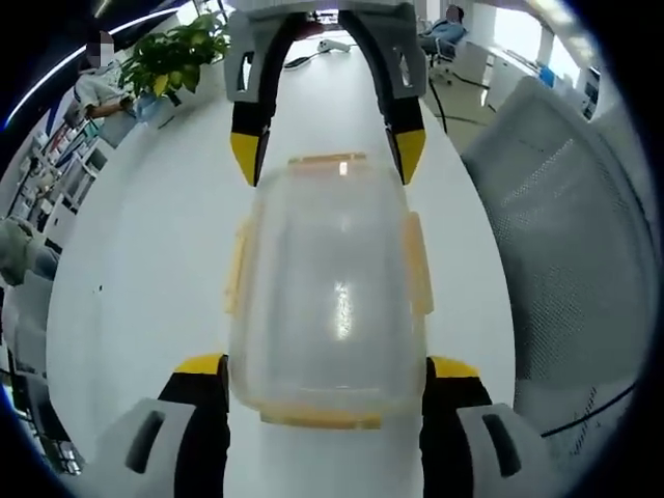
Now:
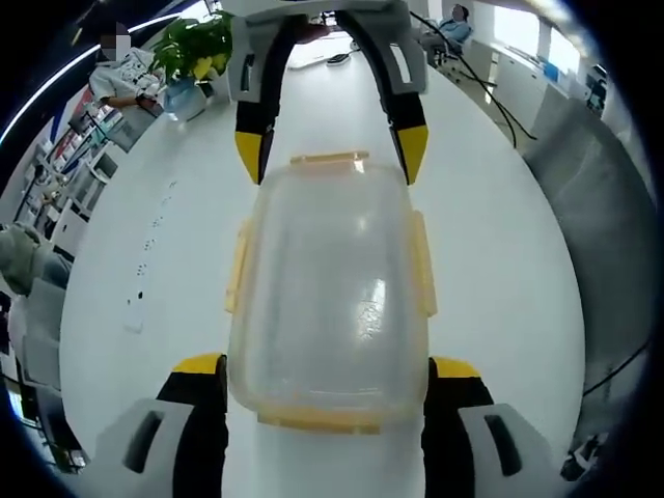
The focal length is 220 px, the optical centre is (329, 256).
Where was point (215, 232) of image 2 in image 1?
[150, 237]
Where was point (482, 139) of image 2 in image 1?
hidden
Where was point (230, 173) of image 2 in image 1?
[170, 185]
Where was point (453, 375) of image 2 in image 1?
on the gripper
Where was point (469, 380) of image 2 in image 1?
on the gripper
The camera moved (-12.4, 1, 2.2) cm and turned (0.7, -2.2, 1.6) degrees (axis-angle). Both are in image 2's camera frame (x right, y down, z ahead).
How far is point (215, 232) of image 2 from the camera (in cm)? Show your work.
In image 1: (150, 237)
Lens distortion: too large to triangulate
Depth ≈ 24.1 cm
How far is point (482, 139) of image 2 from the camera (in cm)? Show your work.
In image 1: hidden, so can't triangulate
Depth ≈ 24.9 cm
